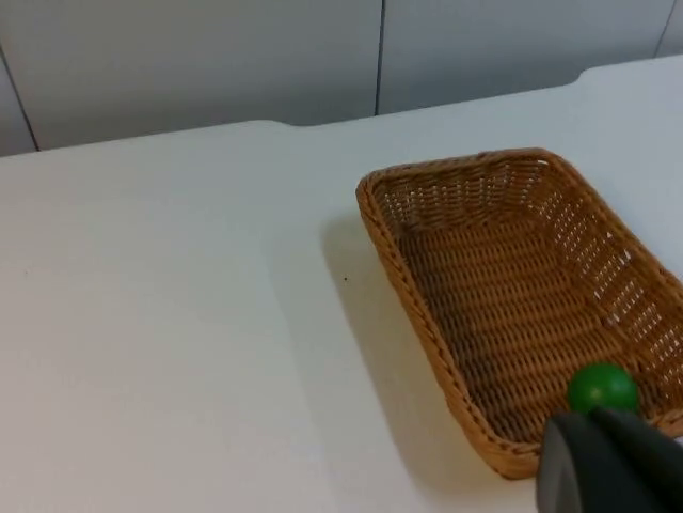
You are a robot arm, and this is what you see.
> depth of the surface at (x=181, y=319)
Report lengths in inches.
21.0 inches
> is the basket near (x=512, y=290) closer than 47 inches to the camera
Yep
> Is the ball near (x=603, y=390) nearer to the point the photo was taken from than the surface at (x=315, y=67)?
Yep
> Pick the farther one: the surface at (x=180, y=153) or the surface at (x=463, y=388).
The surface at (x=180, y=153)
